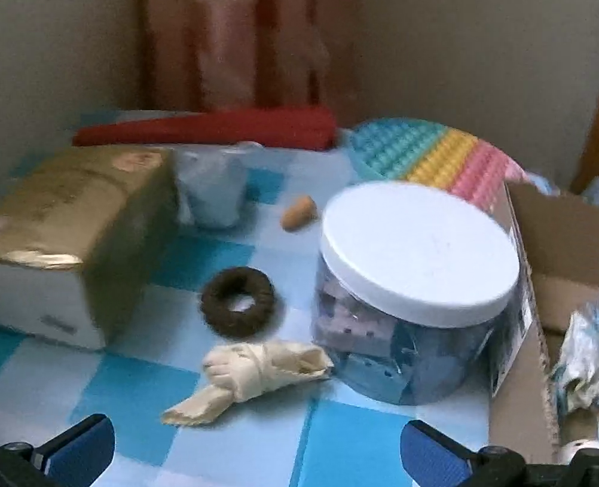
closest to lens, the point at (225, 93) or the beige knotted sock at (256, 378) ... beige knotted sock at (256, 378)
estimated depth of the brown scrunchie at (238, 300) (cm) ... 26.0
closer to camera (the jar at (412, 291) vs the point at (127, 250)) ... jar at (412, 291)
more distant: the point at (372, 288) or the point at (520, 117) ... point at (520, 117)
which nearer the point at (329, 12) vs the point at (83, 318) ... point at (83, 318)
distance between the brown scrunchie at (238, 300) and the beige knotted sock at (256, 378) (cm) ... 7.5
the point at (372, 288) → the jar at (412, 291) length (cm) ... 1.6
